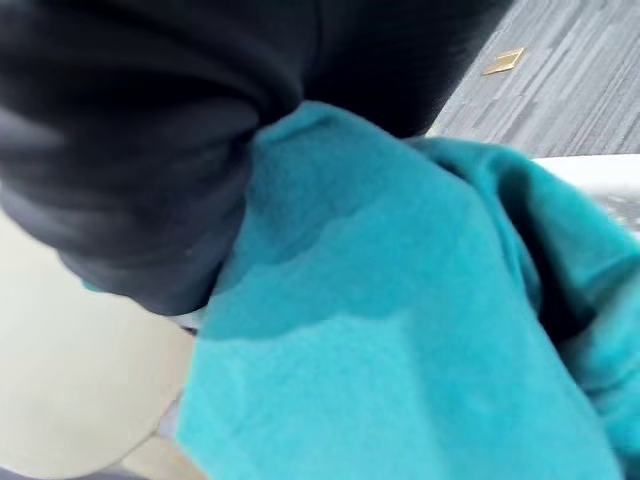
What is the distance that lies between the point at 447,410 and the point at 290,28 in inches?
2.98

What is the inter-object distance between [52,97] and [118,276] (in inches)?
1.49

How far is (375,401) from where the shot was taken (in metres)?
0.066

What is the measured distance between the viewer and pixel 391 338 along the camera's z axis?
66mm

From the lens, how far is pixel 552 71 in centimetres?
90.4

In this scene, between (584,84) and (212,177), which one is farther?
(584,84)

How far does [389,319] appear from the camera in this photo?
0.217ft

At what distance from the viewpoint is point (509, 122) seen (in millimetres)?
904

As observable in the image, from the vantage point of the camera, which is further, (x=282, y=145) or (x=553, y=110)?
(x=553, y=110)

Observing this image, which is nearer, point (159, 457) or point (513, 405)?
point (513, 405)

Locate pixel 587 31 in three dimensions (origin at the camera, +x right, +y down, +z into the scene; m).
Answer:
(0.838, -0.678, 0.892)

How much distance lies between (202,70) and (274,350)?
0.177 feet

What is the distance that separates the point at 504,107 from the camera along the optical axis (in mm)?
948

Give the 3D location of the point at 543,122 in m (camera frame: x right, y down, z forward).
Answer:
(0.638, -0.363, 0.832)

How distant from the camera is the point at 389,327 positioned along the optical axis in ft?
0.217

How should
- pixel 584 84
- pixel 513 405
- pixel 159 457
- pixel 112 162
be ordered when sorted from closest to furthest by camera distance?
pixel 112 162
pixel 513 405
pixel 159 457
pixel 584 84

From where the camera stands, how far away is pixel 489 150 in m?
0.069

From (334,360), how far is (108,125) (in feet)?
0.190

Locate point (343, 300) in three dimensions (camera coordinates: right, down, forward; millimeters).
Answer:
(7, 10, 66)

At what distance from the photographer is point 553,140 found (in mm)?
783

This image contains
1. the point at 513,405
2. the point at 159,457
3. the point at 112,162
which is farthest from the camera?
the point at 159,457

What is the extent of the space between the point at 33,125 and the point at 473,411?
89mm
